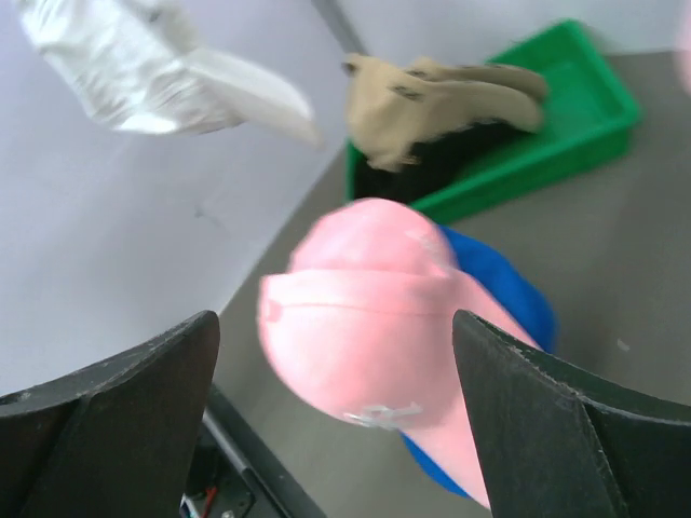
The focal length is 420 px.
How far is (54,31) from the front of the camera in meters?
0.311

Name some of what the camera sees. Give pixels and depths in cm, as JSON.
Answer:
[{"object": "black cap", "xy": [444, 163], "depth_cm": 56.8}]

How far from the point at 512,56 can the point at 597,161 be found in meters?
0.233

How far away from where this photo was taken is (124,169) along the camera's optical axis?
693 mm

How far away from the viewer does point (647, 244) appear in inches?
16.51

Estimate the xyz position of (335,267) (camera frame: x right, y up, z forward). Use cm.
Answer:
(-0.7, -0.3, 29.1)

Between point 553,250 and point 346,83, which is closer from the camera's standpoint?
point 553,250

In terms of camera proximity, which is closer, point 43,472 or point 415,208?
point 43,472

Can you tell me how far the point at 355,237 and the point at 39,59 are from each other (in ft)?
1.916

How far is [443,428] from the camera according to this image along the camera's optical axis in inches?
12.19

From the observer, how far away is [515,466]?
96 mm

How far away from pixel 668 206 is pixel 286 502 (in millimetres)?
529

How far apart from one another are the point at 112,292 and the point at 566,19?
32.49 inches

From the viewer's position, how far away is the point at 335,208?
2.477ft

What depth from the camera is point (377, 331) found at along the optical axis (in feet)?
0.868

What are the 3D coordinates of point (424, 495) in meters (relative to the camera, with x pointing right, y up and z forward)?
(0.078, -0.228, 0.410)

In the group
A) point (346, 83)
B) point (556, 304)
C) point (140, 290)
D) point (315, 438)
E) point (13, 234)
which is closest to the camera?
point (556, 304)

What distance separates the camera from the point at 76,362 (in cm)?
72.4
